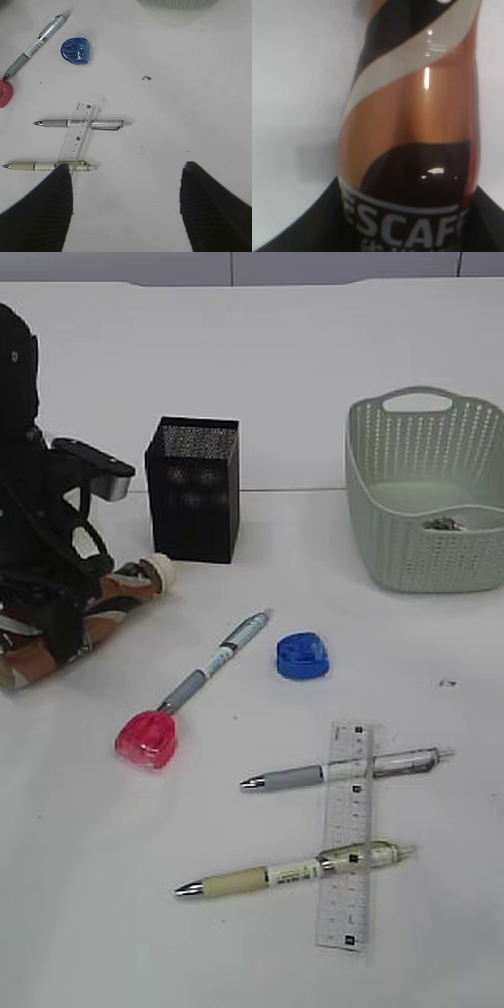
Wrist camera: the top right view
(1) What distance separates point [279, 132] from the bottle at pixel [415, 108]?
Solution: about 8.1 cm
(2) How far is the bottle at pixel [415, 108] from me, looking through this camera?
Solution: about 7.8 cm
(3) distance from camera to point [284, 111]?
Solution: about 13.2 cm
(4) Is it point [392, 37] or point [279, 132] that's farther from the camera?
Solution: point [279, 132]
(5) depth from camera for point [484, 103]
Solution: about 12.7 cm
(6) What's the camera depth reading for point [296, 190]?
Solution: about 14.6 cm
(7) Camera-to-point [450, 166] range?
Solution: about 8.0 cm
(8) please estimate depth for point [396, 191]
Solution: about 7.9 cm
